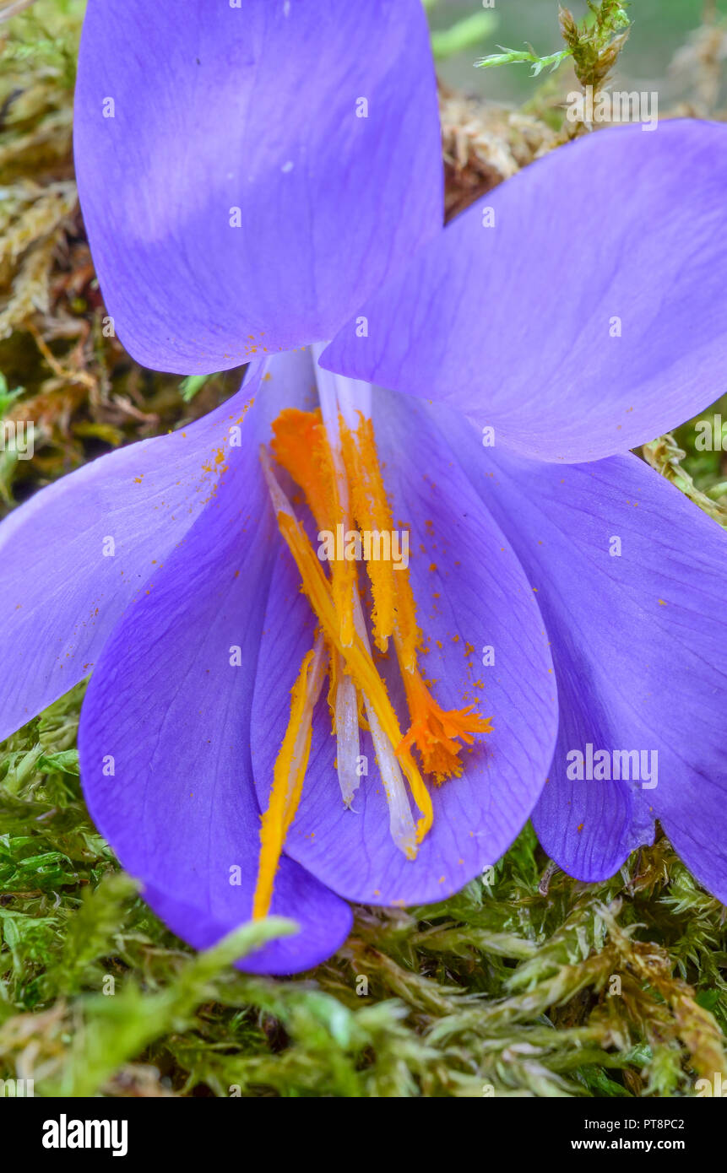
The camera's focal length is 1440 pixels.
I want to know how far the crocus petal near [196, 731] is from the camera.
Somewhere near 3.6 in.
